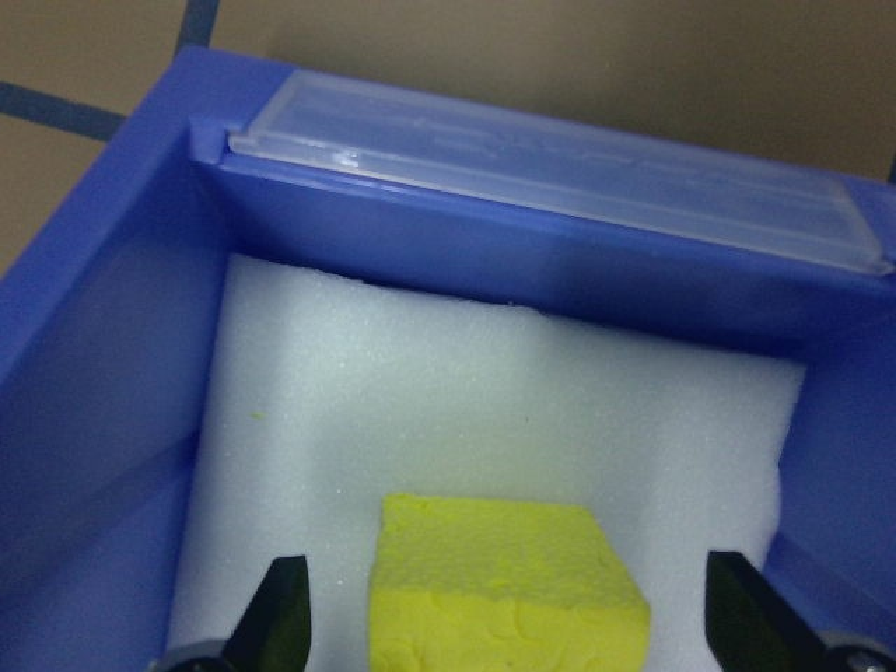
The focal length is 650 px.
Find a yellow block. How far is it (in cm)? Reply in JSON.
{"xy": [486, 584], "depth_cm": 13.6}
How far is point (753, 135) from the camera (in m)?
0.215
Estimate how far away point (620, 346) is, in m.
0.187
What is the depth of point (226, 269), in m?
0.179
